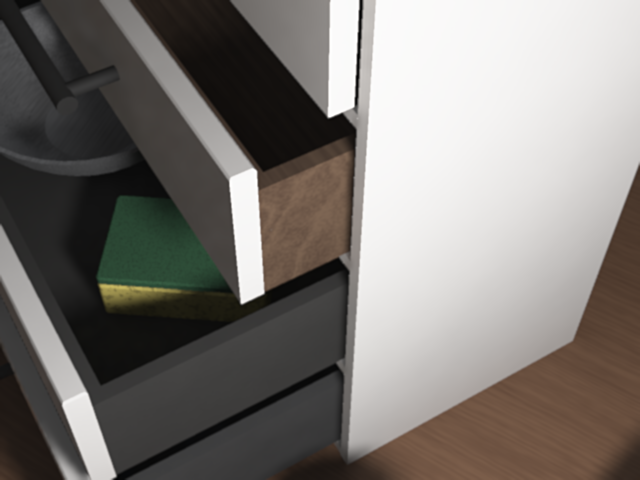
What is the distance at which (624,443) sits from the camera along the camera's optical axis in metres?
0.658

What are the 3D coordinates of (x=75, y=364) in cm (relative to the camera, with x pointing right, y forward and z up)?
(-11.7, 48.4, -5.9)

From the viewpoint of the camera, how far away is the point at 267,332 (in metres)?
0.507

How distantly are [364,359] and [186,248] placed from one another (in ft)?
0.386

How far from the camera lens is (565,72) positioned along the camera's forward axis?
45.7cm

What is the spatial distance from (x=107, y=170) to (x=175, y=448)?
0.180 meters

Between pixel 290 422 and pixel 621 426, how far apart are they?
227 millimetres

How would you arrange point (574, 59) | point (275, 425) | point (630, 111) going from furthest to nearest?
1. point (275, 425)
2. point (630, 111)
3. point (574, 59)

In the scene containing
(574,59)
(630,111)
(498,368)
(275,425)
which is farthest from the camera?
(498,368)

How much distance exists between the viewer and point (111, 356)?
0.568 meters

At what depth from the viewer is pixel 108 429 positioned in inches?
19.37

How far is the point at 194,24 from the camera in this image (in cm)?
59.3

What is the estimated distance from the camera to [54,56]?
69.5 centimetres

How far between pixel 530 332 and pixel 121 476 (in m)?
0.274

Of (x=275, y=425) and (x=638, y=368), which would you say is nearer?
(x=275, y=425)

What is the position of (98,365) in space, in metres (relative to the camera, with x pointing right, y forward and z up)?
(-0.123, 0.564, -0.070)

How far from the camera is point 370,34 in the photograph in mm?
373

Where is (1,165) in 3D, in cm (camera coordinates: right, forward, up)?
(-20.6, 65.6, 4.8)

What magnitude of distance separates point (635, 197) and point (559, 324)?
0.170 meters

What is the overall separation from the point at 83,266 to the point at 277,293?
0.118 metres

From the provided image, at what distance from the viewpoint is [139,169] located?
0.655 meters

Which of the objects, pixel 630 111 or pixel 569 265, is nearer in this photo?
pixel 630 111

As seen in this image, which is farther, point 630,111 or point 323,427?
point 323,427
